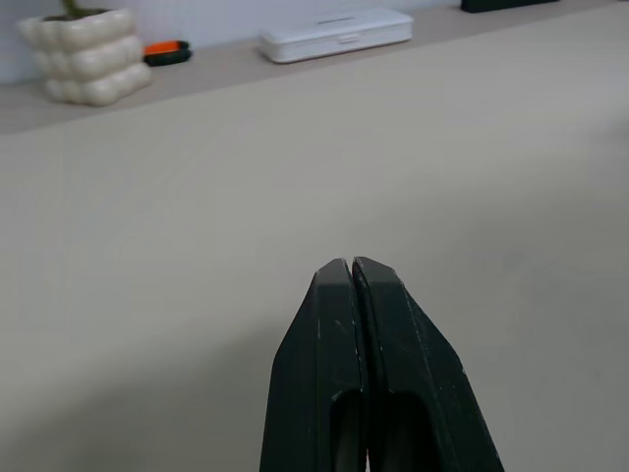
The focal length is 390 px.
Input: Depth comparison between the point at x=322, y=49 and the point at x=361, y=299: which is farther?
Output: point at x=322, y=49
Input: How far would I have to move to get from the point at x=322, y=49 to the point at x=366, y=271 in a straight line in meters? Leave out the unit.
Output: 0.437
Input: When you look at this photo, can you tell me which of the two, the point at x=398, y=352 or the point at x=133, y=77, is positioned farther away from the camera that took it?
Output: point at x=133, y=77
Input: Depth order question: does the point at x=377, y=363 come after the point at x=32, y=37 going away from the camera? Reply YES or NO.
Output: NO
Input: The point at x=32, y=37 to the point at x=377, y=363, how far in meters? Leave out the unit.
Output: 0.462
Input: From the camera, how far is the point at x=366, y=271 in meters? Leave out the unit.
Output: 0.081
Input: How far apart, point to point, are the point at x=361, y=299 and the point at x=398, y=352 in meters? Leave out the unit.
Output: 0.015
